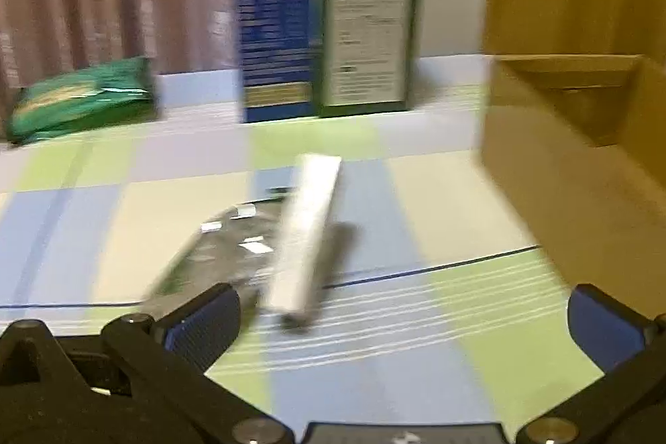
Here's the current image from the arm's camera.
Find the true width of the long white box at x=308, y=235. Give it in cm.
3.6 centimetres.
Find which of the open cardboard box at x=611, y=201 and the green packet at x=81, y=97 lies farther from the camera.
The green packet.
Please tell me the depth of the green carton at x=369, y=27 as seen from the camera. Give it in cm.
57.7 centimetres.
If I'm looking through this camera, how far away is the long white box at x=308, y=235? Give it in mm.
362 millimetres.
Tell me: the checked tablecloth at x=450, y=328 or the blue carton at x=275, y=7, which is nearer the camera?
The checked tablecloth.
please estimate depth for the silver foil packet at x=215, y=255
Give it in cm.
35.5 centimetres.
